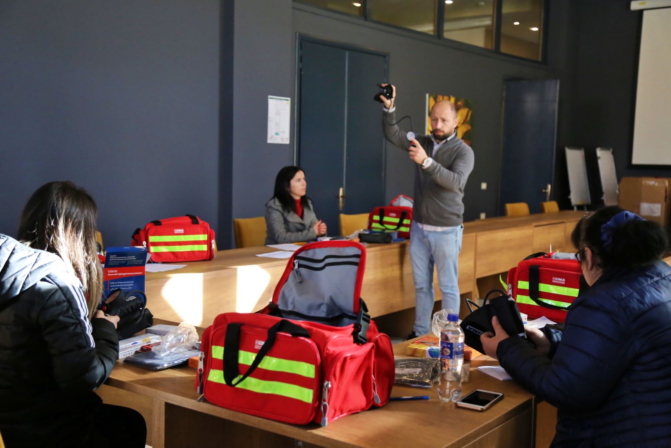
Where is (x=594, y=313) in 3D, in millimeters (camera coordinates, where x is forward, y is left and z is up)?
(1604, -650, -224)

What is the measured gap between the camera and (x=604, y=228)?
65.6 inches

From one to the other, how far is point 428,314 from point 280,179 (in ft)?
4.71

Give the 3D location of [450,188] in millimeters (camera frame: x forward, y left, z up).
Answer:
(4156, -750, 233)

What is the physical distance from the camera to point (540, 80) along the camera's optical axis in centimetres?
919

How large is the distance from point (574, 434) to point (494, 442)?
22 cm

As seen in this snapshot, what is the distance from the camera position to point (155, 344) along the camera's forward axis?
7.11 ft

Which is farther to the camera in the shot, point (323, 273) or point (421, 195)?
point (421, 195)

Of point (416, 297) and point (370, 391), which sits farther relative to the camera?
point (416, 297)

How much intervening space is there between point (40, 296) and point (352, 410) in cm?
84

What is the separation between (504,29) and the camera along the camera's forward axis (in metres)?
9.24

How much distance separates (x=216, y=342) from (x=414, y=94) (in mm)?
6444

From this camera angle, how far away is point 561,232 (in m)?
6.78

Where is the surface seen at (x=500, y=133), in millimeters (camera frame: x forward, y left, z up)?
(9305, -2406, 1312)

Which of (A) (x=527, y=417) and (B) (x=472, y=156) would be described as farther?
(B) (x=472, y=156)

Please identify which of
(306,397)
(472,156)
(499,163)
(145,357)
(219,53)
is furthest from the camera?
(499,163)

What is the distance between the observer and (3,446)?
1.39m

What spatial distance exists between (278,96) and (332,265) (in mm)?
4128

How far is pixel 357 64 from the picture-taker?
273 inches

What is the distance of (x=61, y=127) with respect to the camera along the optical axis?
4.66 meters

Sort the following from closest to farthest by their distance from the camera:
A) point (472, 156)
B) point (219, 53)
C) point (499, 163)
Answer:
point (472, 156)
point (219, 53)
point (499, 163)

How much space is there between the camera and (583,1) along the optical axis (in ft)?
34.0

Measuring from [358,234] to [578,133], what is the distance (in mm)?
7203
